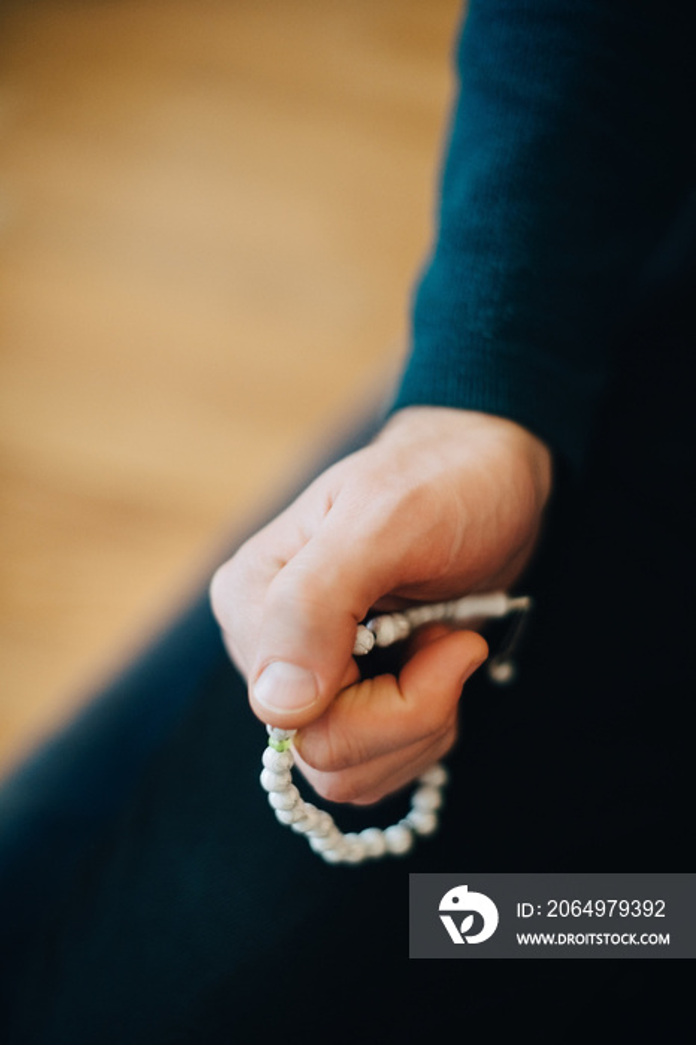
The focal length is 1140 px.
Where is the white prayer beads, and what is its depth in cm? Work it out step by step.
Pixel: (426, 784)
Endpoints: (315, 850), (468, 596)
Apparent size = √((468 - 315)² + (850 - 596)²) = 297 px
True size ≈ 12.0 cm
Depth = focal length · true size / apparent size = 1140 · 12.0 / 297 = 46.1 cm
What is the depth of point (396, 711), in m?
0.427
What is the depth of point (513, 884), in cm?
48.4
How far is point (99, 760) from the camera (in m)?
0.603
